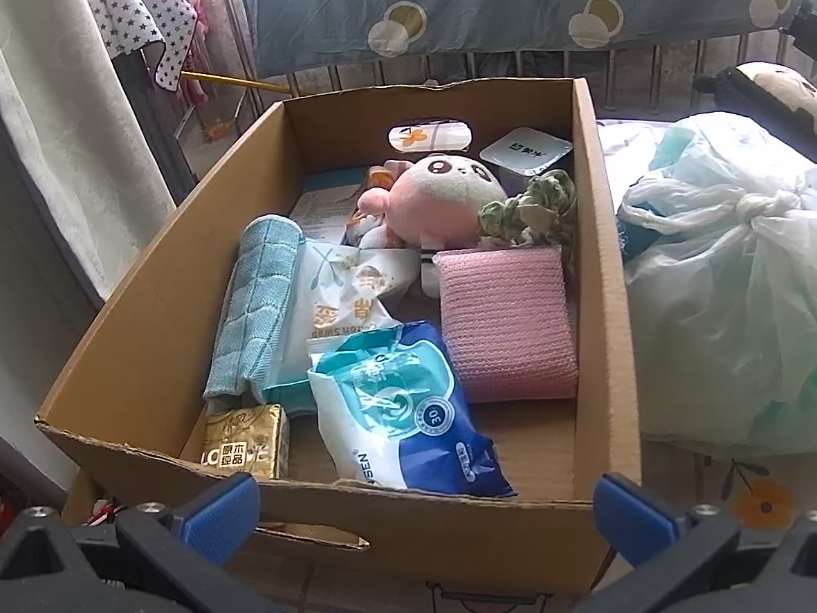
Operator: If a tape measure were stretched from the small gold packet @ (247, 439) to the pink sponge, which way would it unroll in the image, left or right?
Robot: Right
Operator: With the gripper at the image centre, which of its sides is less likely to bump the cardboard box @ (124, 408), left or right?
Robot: Right
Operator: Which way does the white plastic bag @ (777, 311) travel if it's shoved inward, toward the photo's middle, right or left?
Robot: Left
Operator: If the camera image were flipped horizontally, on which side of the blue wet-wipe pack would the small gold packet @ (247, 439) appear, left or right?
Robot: Right
